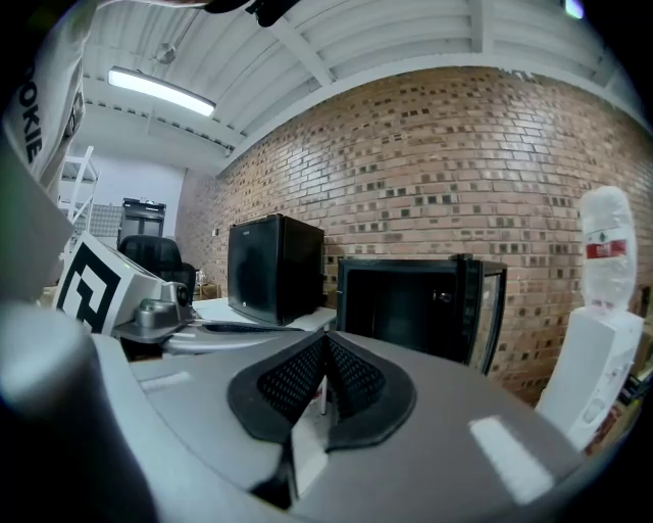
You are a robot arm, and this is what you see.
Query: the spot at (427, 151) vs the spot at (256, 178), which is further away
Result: Of the spot at (427, 151) and the spot at (256, 178), the more remote from the camera is the spot at (256, 178).
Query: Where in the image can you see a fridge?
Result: (412, 301)
